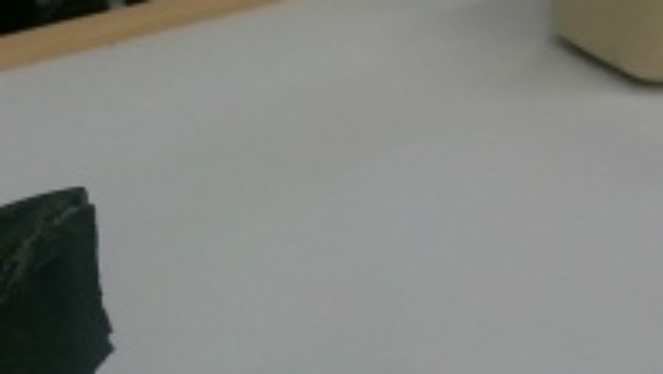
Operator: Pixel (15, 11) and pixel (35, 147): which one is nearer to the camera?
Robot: pixel (35, 147)
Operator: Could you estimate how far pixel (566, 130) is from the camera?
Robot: roughly 11.8 inches
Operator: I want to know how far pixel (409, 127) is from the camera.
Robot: roughly 12.3 inches
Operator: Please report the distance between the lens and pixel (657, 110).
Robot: roughly 12.0 inches
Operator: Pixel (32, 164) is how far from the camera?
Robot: roughly 12.3 inches
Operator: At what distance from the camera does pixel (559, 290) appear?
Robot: roughly 9.0 inches
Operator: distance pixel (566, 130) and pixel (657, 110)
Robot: roughly 1.7 inches
